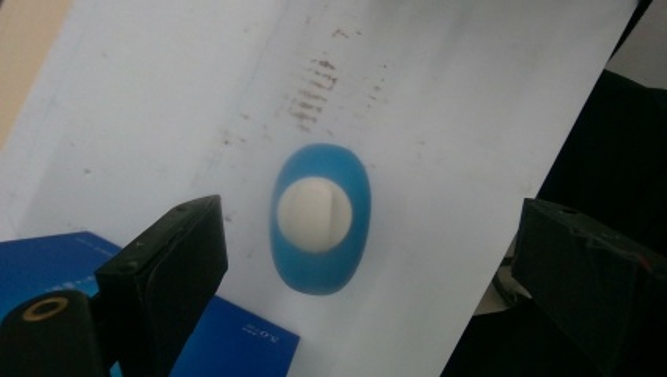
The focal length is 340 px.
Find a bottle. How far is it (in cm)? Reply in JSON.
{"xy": [318, 217], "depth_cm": 14.1}
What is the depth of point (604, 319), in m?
0.067
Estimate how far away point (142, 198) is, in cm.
34.8
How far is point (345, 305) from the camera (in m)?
0.339
